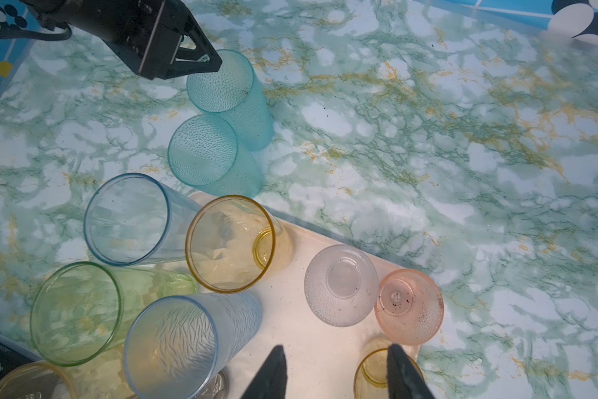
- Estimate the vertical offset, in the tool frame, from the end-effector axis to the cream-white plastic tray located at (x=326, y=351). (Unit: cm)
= 21.7 down
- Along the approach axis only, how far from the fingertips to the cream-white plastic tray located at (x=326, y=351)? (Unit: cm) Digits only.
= 16.2
